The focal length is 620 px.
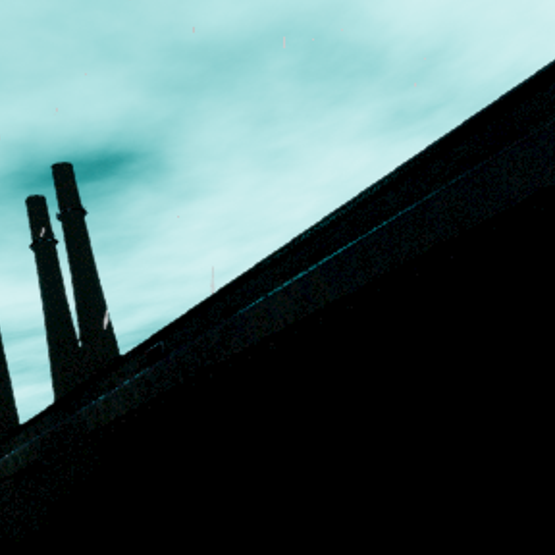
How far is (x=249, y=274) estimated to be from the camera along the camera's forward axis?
2.02 metres

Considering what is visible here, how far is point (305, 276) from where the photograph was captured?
70.8 inches

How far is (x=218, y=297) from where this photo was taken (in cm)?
219

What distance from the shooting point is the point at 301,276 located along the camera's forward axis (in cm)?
181

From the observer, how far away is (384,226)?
1.56m

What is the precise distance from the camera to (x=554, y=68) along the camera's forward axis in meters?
1.19
